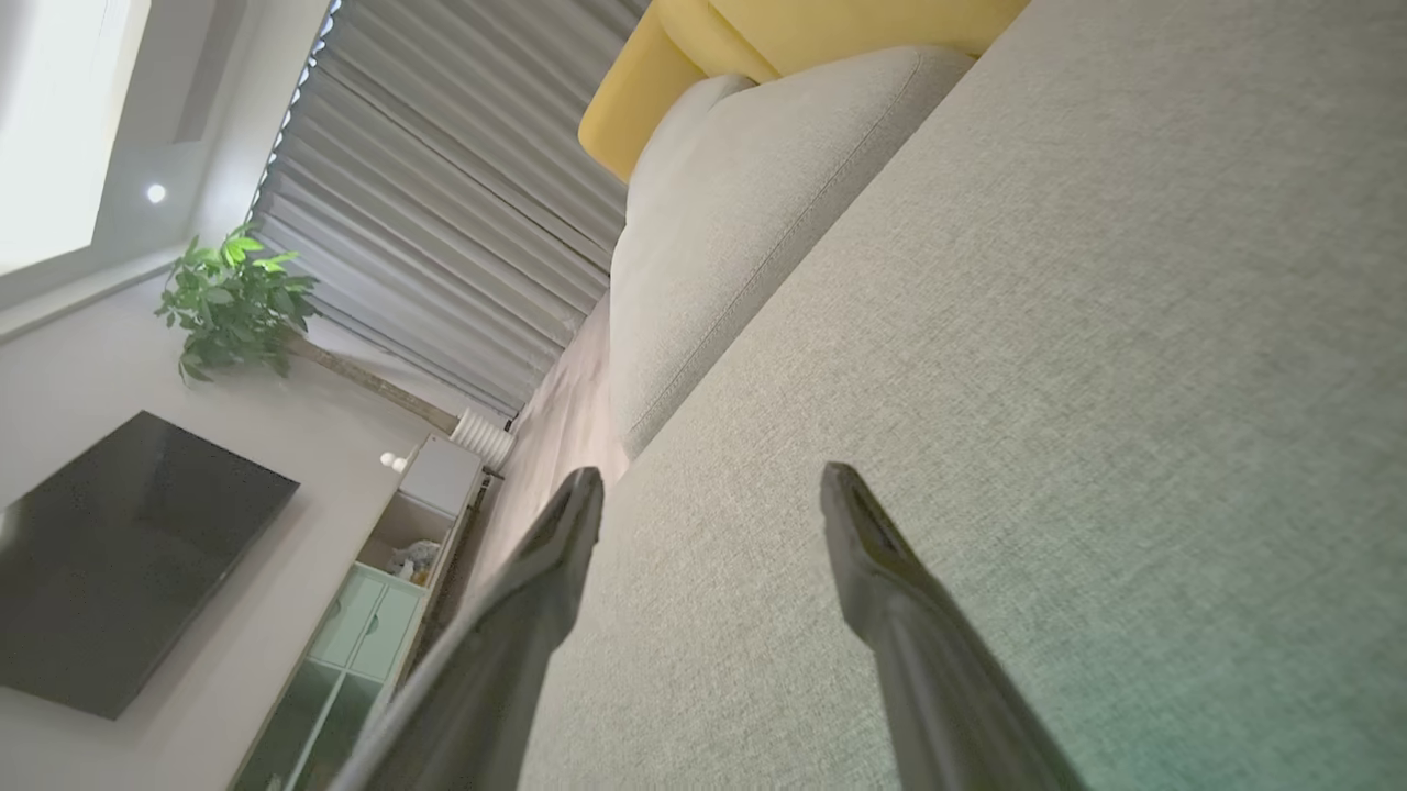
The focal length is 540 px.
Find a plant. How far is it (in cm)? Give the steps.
Pixel: (232, 302)
Edge pixels: (195, 379), (266, 254)
Size in pixels = √((266 - 195)² + (379 - 254)²) = 144 px
Real size ≈ 75.8 cm
Depth = focal length × real size / size in pixels = 540 × 75.8 / 144 = 284.2 cm
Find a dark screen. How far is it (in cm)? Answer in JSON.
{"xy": [122, 560], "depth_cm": 188.9}
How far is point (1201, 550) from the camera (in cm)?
11.7
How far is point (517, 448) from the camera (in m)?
3.298
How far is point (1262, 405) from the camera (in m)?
0.120
